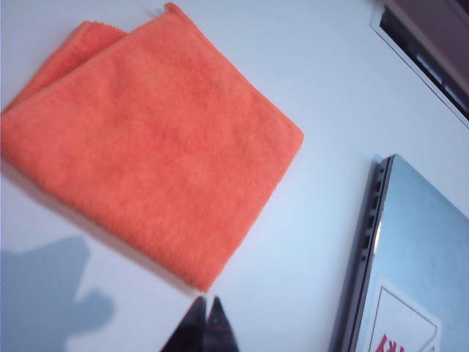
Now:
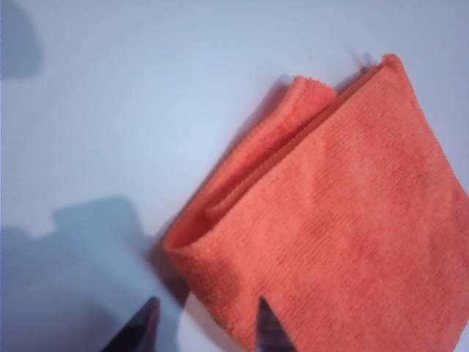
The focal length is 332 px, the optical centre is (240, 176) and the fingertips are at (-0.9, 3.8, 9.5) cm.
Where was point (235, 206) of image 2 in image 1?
[30, 99]
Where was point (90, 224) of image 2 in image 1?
out of view
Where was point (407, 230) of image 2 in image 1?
[208, 121]
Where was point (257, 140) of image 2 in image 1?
[55, 64]
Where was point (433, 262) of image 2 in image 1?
[237, 143]
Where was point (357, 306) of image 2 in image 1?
[165, 171]
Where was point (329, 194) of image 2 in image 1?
[124, 96]
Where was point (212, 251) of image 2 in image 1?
[10, 125]
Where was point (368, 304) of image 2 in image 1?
[175, 170]
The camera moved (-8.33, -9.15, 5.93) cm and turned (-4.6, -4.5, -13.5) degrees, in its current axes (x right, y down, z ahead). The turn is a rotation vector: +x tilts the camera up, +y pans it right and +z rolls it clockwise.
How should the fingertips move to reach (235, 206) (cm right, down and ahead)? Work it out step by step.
Same point in image 1: (30, 99)
Lens distortion: small
Without the rotation = (30, 99) rotated by (4.6, 4.5, 13.5) degrees = (86, 31)
Disparity in y = 31 - 206 = -175 px
Pixels from centre = 31 - 176 = -145 px
Depth = (focal length · move down - pixels from centre · move ahead) / disparity = (332 · (-9.15) - (-145) · 5.93) / (-175) = (-3037.8 - (-859.85)) / (-175) = -2177.95 / (-175) = 12.4 cm
Right of the camera = (x - centre x) · depth / focal length = (235 - 240) · 12.4 / 332 = -0.2 cm
Down from the camera = (y - centre y) · depth / focal length = (206 - 176) · 12.4 / 332 = 1.1 cm
From the fingertips = (right, down, depth) - fingertips = (-0.2, 1.1, 12.4) - (-0.9, 3.8, 9.5) = (0.7, -2.7, 2.9) cm
If I closed now, would that point be between the fingertips? no
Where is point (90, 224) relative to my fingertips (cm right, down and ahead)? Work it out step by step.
Same point in image 1: out of view, so can't triangulate
Depth ≈ 11.7 cm
Right of the camera = (x - centre x) · depth / focal length = (90 - 240) · 11.7 / 332 = -5.3 cm
Down from the camera = (y - centre y) · depth / focal length = (224 - 176) · 11.7 / 332 = 1.7 cm
From the fingertips = (right, down, depth) - fingertips = (-5.3, 1.7, 11.7) - (-0.9, 3.8, 9.5) = (-4.4, -2.1, 2.2) cm
If I closed now, would that point be between the fingertips? no
